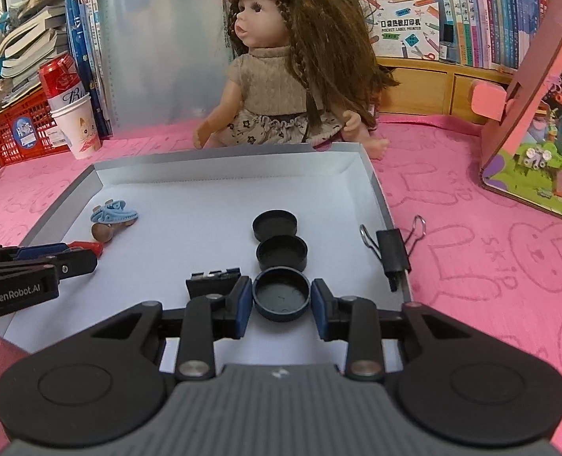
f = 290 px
From the viewpoint of this shot, is the black cap @ (281,296) under 29 cm away? (Y/N)
Y

Pixel (69,76) is it farther from camera than pixel (526,237)? (Y/N)
Y

Give the depth of pixel (504,164) relative to the camera. Answer in centimetres.
approx. 21.9 cm

the camera and pixel (126,130) more than 100 cm apart? (Y/N)
N

